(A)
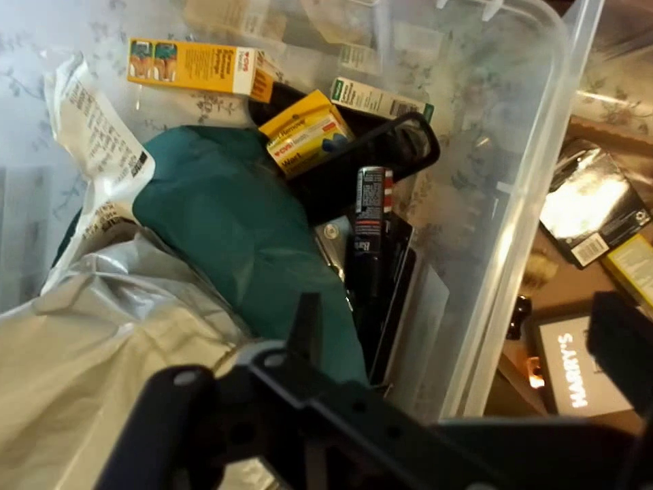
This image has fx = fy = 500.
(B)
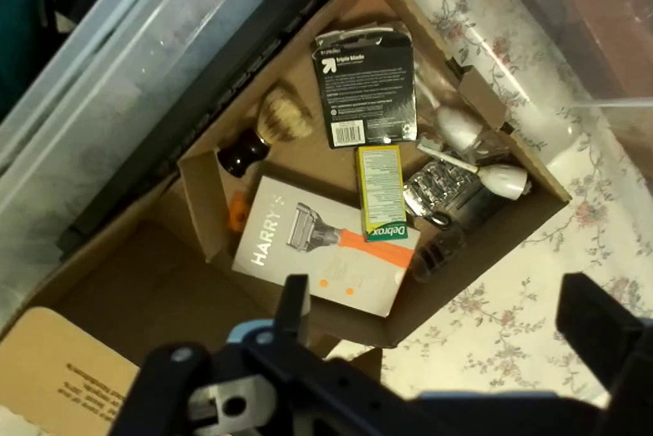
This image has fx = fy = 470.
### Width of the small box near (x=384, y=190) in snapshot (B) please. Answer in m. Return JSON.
{"value_m": 0.046}

